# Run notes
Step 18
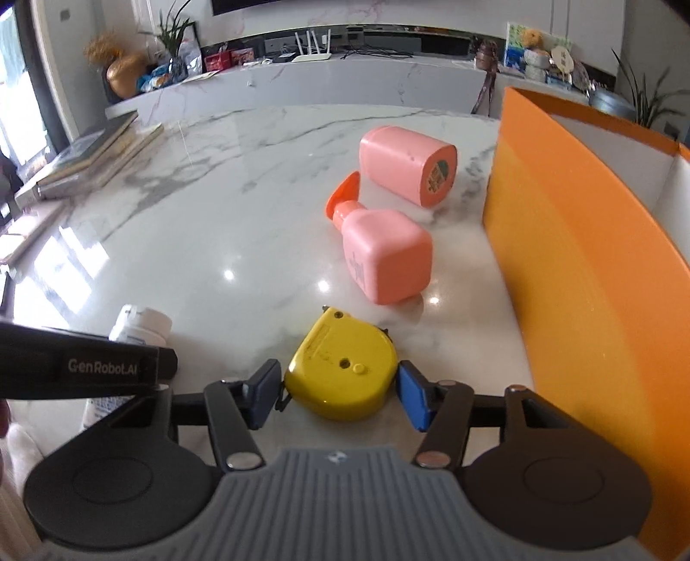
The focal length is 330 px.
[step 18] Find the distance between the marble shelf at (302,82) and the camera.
57.7 inches
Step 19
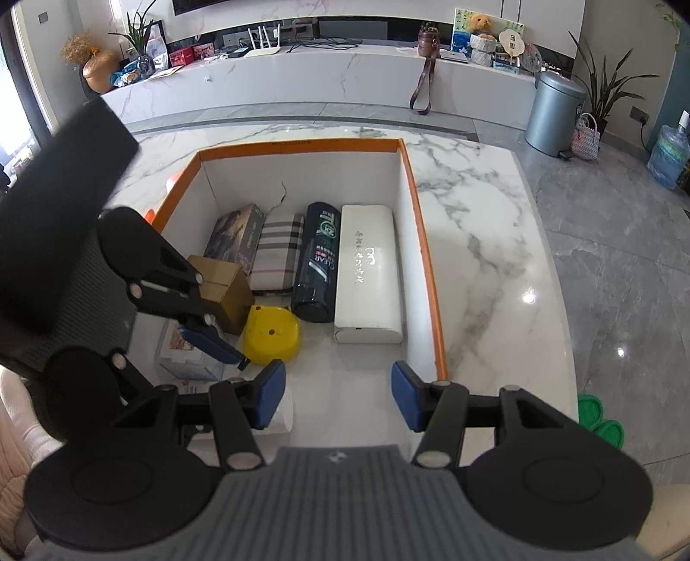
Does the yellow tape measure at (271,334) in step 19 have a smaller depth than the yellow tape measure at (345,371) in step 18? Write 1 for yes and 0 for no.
0
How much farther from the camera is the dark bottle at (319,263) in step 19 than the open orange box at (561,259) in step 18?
6.9 inches
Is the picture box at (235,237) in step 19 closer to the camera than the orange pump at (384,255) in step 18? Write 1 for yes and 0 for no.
0
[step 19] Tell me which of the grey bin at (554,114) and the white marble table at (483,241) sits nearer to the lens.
the white marble table
